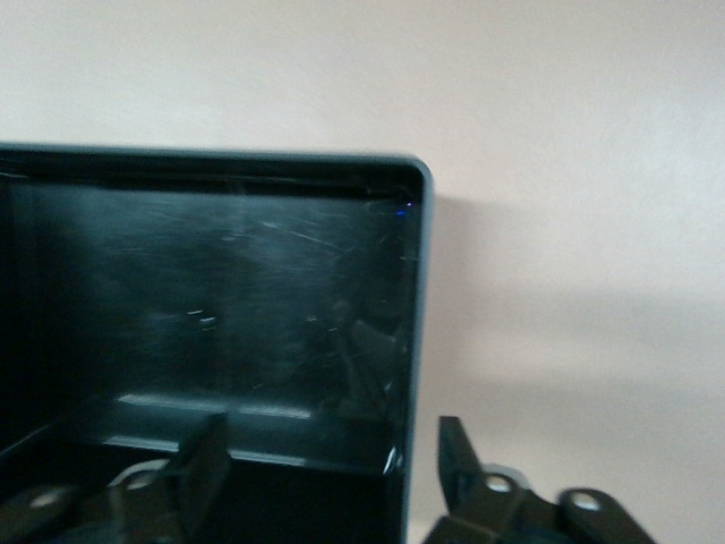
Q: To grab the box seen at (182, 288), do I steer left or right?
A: left
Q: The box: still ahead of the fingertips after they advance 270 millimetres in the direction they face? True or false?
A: false
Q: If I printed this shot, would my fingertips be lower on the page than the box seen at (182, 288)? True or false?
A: true
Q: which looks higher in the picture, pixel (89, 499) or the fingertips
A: the fingertips
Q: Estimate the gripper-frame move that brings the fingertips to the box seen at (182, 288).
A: left by 118 millimetres, up by 32 millimetres, forward by 154 millimetres
